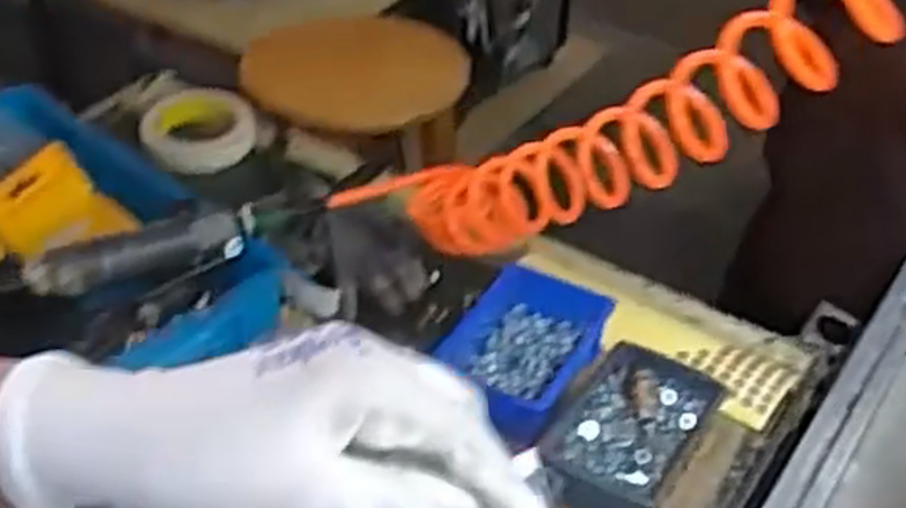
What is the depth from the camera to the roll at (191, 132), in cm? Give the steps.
Opposite edges: (138, 131), (258, 131)
Actual size across the view ≈ 12.3 cm
Apparent size = 258 - 138 = 120 px
Focal length ≈ 1060 px
Depth = focal length · actual size / apparent size = 1060 · 12.3 / 120 = 108.7 cm
